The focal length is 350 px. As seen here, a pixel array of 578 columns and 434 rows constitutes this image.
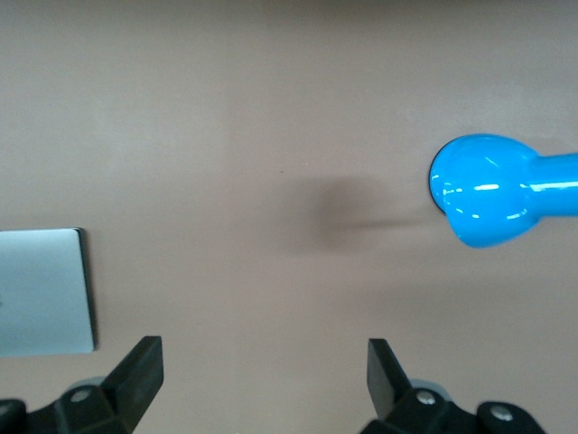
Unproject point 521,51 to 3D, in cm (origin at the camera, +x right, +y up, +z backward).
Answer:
(36.4, 26.3, -54.7)

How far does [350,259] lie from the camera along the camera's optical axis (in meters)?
0.580

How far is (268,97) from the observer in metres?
0.546

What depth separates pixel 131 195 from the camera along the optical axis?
559 mm

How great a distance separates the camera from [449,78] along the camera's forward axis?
0.549 meters

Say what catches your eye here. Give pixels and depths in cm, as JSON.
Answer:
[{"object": "laptop", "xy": [42, 291], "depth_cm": 56.4}]

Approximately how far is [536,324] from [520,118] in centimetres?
35.2

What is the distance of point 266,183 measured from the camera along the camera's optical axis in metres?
0.562

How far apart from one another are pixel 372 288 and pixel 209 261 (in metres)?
0.276

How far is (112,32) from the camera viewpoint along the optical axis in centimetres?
52.9

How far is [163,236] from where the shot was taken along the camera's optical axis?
56.8cm

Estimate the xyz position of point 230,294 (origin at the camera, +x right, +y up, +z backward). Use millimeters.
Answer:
(-101, -126, -582)

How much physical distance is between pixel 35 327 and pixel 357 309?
1.754 ft

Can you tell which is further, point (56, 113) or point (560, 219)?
point (560, 219)

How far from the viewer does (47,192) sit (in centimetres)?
55.4

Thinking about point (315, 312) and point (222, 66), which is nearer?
point (222, 66)

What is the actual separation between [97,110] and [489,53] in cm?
62.3
